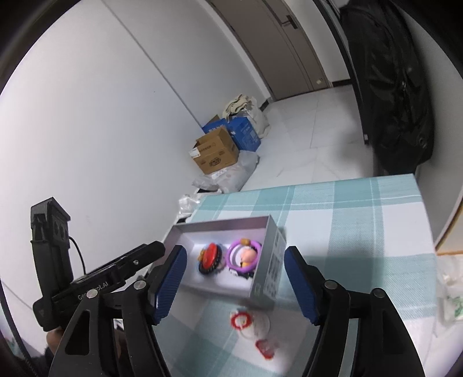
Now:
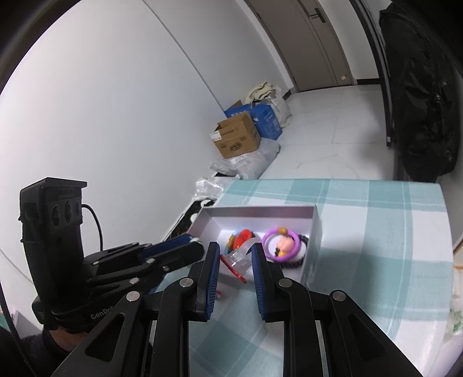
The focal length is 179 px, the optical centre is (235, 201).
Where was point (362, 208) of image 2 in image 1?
[327, 210]
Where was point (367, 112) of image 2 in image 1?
[344, 113]
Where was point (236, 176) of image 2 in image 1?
[218, 191]
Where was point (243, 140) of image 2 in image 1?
[221, 154]
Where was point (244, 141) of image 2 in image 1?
[223, 156]
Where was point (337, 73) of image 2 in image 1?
[312, 78]
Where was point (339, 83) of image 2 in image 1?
[315, 87]
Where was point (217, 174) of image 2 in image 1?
[199, 190]
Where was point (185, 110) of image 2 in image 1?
[163, 129]
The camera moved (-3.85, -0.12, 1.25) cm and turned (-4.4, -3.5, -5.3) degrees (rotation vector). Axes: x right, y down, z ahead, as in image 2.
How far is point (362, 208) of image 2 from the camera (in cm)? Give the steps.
Same point in image 1: (327, 210)
Lens distortion: too large to triangulate
Depth: about 21.0 cm
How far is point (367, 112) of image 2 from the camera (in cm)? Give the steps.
Same point in image 1: (344, 113)
Lens distortion: too large to triangulate
Depth: about 102.3 cm
